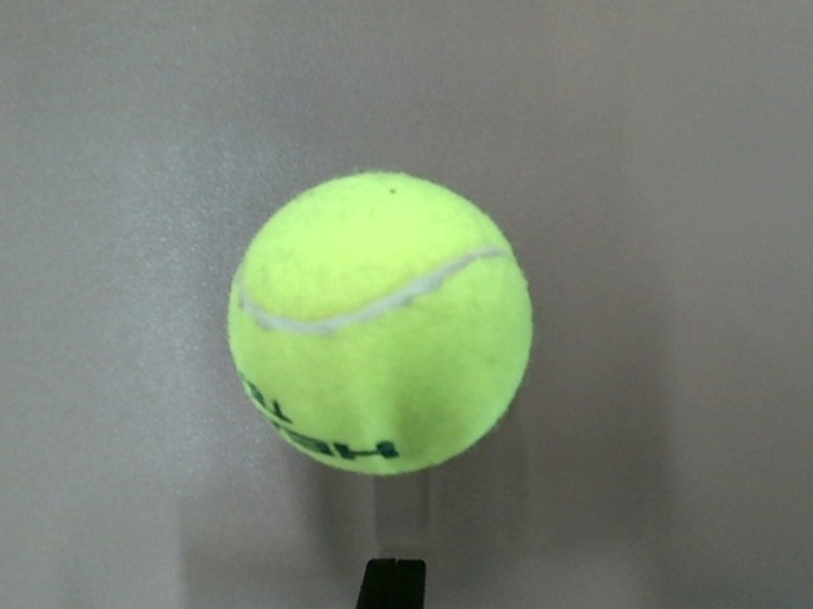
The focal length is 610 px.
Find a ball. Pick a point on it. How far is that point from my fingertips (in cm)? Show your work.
Where the fingertips would meet: at (394, 594), depth ≈ 16.4 cm
Ball: at (381, 310), depth ≈ 10.4 cm
Forward = object depth − fingertip depth = 10.4 − 16.4 = -6.0 cm
Right of the fingertips ≈ 0.2 cm
Down from the fingertips ≈ -7.1 cm
Distance = √(forward² + right² + down²) = √((-6.0)² + 0.2² + (-7.1)²) = 9.3 cm
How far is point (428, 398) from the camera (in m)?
0.111
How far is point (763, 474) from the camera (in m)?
0.179
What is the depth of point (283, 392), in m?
0.111
